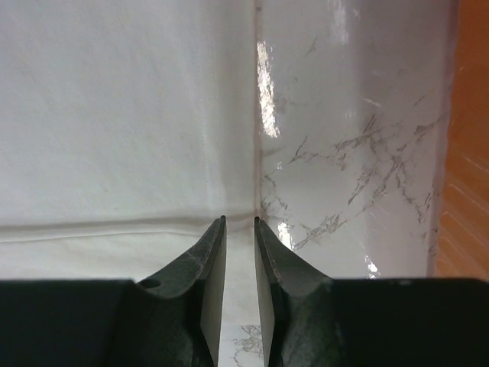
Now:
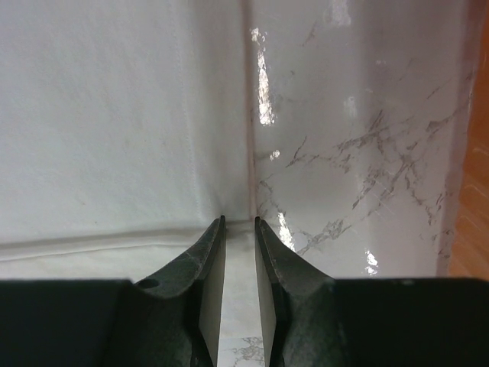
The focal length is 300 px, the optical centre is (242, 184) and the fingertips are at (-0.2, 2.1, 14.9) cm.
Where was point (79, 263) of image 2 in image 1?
[99, 246]
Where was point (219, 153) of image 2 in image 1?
[229, 149]
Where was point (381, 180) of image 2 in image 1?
[374, 178]
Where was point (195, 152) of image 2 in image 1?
[209, 147]
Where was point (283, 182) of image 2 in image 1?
[285, 177]
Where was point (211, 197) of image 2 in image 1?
[220, 189]
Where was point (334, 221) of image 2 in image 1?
[331, 216]
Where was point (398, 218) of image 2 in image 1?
[390, 215]
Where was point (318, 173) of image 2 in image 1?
[317, 169]
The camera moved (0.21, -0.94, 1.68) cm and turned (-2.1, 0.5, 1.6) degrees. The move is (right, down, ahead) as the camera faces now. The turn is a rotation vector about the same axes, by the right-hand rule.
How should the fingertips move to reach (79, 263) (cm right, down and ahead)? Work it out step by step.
Same point in image 1: (99, 246)
Lens distortion: small
With the camera's turn undone = (99, 246) rotated by (2.1, -0.5, -1.6) degrees = (98, 239)
Disparity in y = 239 - 263 = -24 px
Pixels from centre = 239 - 184 = 55 px
Depth = (focal length * move down - pixels from centre * move ahead) / disparity = (300 * (-0.94) - 55 * 1.68) / (-24) = (-282 - 92.4) / (-24) = -374.4 / (-24) = 15.6 cm
Right of the camera ≈ -8.6 cm
Down from the camera ≈ 4.2 cm
Offset = (right, down, depth) - fingertips = (-8.6, 4.2, 15.6) - (-0.2, 2.1, 14.9) = (-8.4, 2.1, 0.7) cm
Between the fingers? no
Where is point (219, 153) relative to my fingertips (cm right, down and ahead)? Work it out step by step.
Same point in image 1: (229, 149)
Lens distortion: small
With the camera's turn undone = (229, 149) rotated by (2.1, -0.5, -1.6) degrees = (225, 138)
Disparity in y = 138 - 153 = -15 px
Pixels from centre = 138 - 184 = -46 px
Depth = (focal length * move down - pixels from centre * move ahead) / disparity = (300 * (-0.94) - (-46) * 1.68) / (-15) = (-282 - (-77.28)) / (-15) = -204.72 / (-15) = 13.6 cm
Right of the camera = (x - centre x) * depth / focal length = (219 - 242) * 13.6 / 300 = -1.0 cm
Down from the camera = (y - centre y) * depth / focal length = (153 - 184) * 13.6 / 300 = -1.4 cm
Offset = (right, down, depth) - fingertips = (-1.0, -1.4, 13.6) - (-0.2, 2.1, 14.9) = (-0.8, -3.5, -1.3) cm
Between the fingers? no
